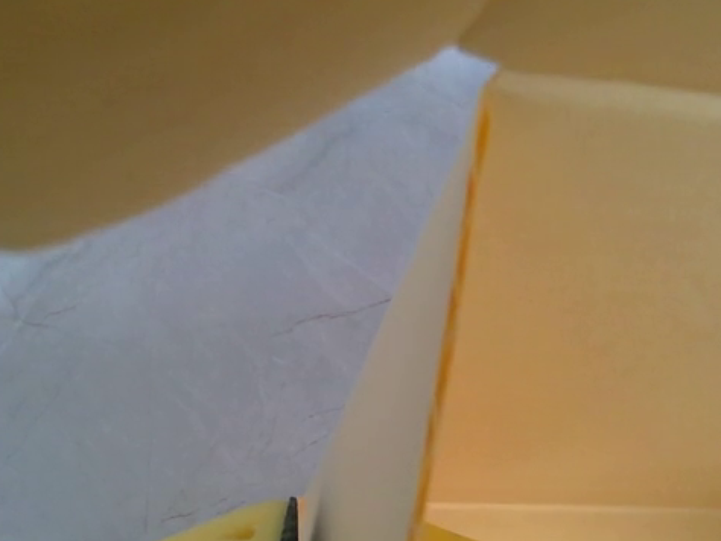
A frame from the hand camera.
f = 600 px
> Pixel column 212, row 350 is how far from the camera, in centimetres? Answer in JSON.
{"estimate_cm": 16.0}
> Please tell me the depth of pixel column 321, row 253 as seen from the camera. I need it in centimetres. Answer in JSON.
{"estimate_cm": 18.6}
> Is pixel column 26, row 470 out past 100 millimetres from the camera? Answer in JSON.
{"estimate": true}
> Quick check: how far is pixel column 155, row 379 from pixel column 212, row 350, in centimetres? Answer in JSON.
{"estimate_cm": 1.7}
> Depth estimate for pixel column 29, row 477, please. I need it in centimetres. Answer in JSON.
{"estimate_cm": 13.0}
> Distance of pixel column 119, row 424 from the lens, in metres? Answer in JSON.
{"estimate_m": 0.143}
